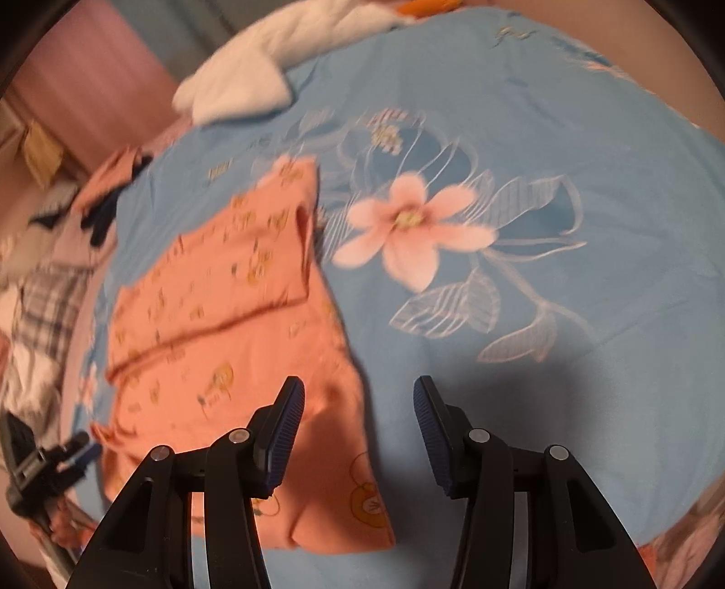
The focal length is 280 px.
<question>Estimate how far from the lens the surface at (386, 157) is. Use cm.</question>
<answer>The surface at (386, 157) appears at a camera distance of 24.0 centimeters.</answer>
<question>Any idea how far the plush toy at (240, 86) is from the surface at (348, 87) in cm?</question>
<answer>A straight line from the plush toy at (240, 86) to the surface at (348, 87) would be 24.1 centimeters long.</answer>
<question>The surface at (359, 411) to the surface at (287, 77), how far in cm?</question>
<answer>The surface at (359, 411) and the surface at (287, 77) sit about 59.6 centimeters from each other.</answer>
